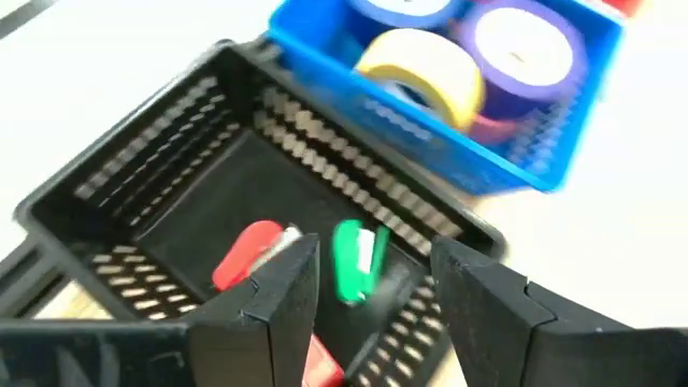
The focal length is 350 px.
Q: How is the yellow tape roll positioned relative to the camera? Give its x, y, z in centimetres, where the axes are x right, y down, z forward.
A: (2.9, -6.0, 15.0)
